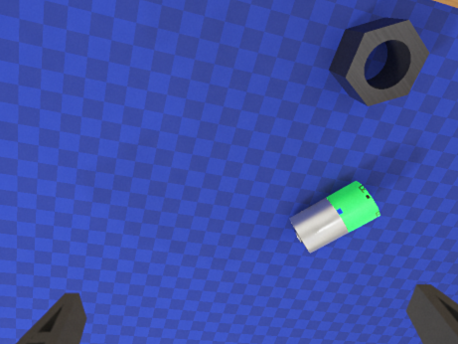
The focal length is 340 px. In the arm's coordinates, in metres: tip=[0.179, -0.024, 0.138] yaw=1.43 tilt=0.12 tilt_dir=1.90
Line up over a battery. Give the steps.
Battery: pixel (334, 216)
Going straight down, the gripper lands at: (202, 141)
Error right in the picture ≈ 0.078 m
Error up in the picture ≈ -0.046 m
Picture right, in the arm's axes = (cos(yaw), sin(yaw)) = (cos(1.43), sin(1.43)) = (0.140, 0.990)
Picture up, in the arm's axes = (-sin(yaw), cos(yaw)) = (-0.990, 0.140)
Move = error right × picture right + error up × picture up = 0.078 × (0.140, 0.990) + (-0.046) × (-0.990, 0.140) = (0.056, 0.071) m
Target = tip + move = (0.179, -0.024) + (0.056, 0.071) = (0.235, 0.047) m
Length of the move = √(0.056² + 0.071²) = 0.090 m
Already lined up (within 0.02 m)? 0.090 ≥ 0.02, so no
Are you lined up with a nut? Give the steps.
Nut: pixel (394, 68)
Going straight down, the gripper lands at: (202, 141)
Error right in the picture ≈ 0.107 m
Error up in the picture ≈ 0.039 m
Picture right, in the arm's axes = (cos(yaw), sin(yaw)) = (cos(1.43), sin(1.43)) = (0.140, 0.990)
Picture up, in the arm's axes = (-sin(yaw), cos(yaw)) = (-0.990, 0.140)
Move = error right × picture right + error up × picture up = 0.107 × (0.140, 0.990) + 0.039 × (-0.990, 0.140) = (-0.024, 0.111) m
Target = tip + move = (0.179, -0.024) + (-0.024, 0.111) = (0.155, 0.087) m
Length of the move = √((-0.024)² + 0.111²) = 0.114 m
Lined up (within 0.02 m)? 0.114 ≥ 0.02, so no
